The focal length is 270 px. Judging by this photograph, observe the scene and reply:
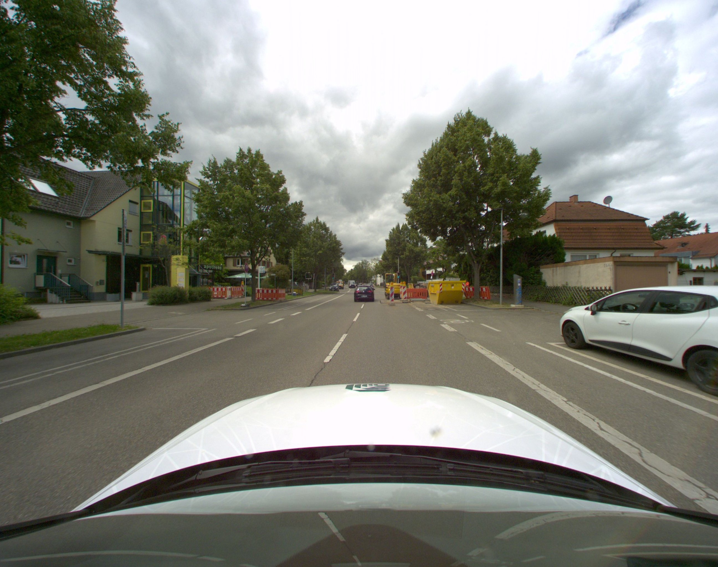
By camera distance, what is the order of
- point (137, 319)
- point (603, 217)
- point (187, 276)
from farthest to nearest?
point (603, 217) → point (187, 276) → point (137, 319)

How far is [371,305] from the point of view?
1923cm

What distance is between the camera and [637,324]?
4641 mm

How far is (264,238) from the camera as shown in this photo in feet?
59.8

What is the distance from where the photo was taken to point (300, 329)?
9.19m

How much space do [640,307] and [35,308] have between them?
1927cm

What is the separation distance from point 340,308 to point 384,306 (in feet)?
10.8

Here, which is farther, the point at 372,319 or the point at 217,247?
the point at 217,247

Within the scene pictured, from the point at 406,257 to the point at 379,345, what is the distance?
135 feet

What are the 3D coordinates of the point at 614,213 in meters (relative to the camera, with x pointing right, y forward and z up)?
(23.45, 25.16, 6.32)

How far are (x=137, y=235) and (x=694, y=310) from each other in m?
31.9

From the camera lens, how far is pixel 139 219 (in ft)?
78.0

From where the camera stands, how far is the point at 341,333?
333 inches

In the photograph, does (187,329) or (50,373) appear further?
(187,329)

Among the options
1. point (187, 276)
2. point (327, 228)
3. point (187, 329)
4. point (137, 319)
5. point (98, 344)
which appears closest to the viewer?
point (98, 344)

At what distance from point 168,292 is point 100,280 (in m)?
8.39

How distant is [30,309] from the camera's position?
10.7m

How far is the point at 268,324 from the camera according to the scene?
35.3 ft

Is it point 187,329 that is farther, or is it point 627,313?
point 187,329

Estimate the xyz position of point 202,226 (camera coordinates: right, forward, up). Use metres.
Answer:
(-10.43, 17.29, 3.53)

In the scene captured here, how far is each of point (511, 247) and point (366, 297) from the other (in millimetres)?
11622

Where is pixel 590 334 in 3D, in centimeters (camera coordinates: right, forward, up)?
(481, 570, -111)

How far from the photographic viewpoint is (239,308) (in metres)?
17.2
